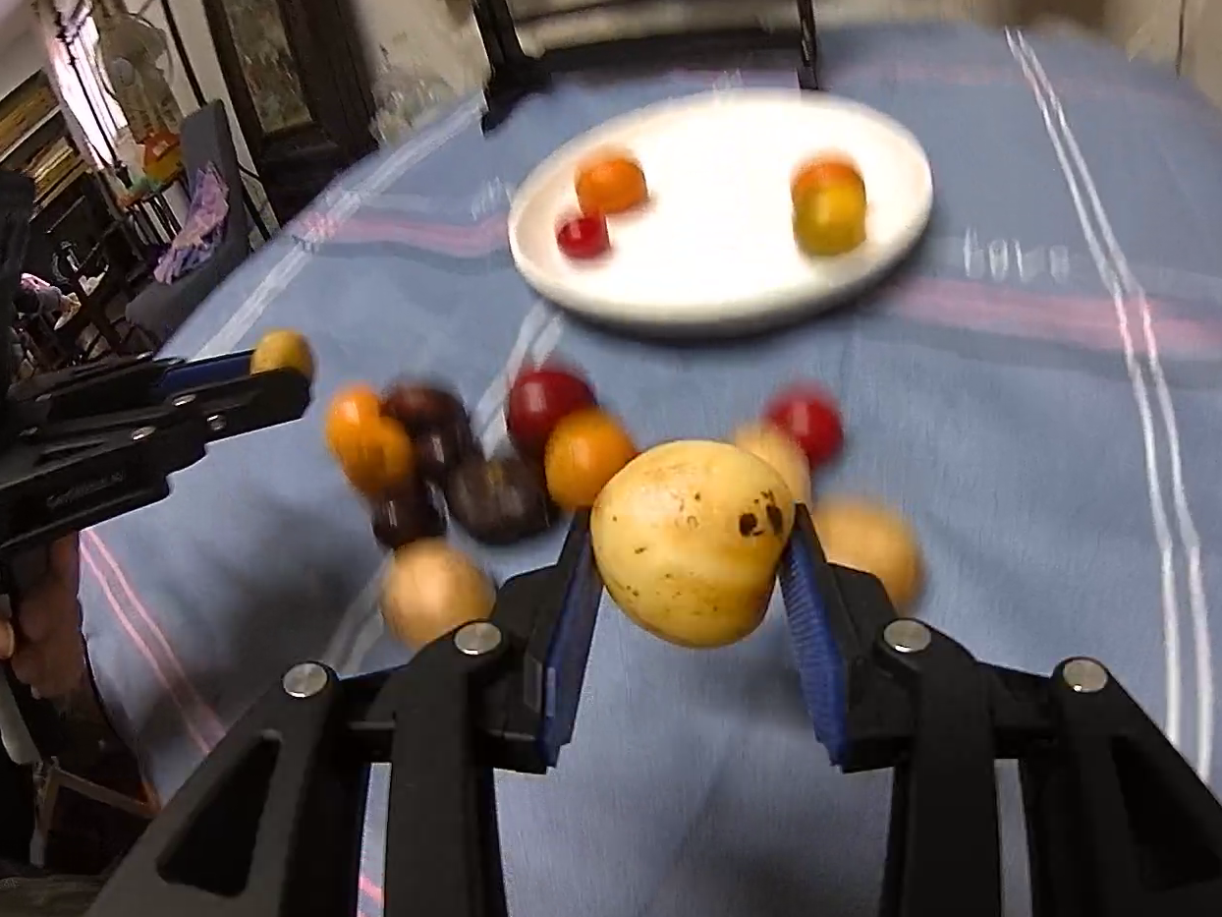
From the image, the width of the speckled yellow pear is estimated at 3.4 cm.
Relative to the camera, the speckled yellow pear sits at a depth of 9.4 cm.
